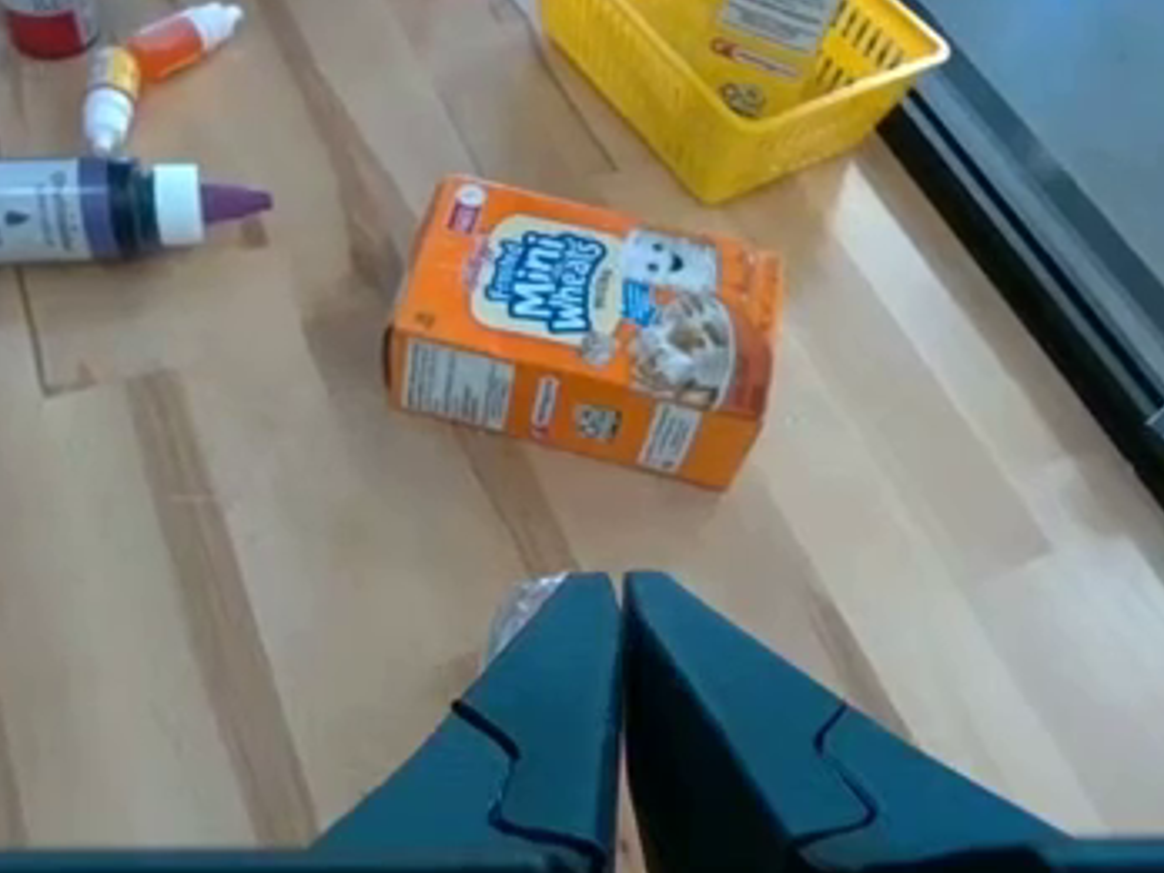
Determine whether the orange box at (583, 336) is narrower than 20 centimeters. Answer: yes
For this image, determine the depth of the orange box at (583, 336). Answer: From the viewpoint of this photo, the orange box at (583, 336) is 0.346 meters away.
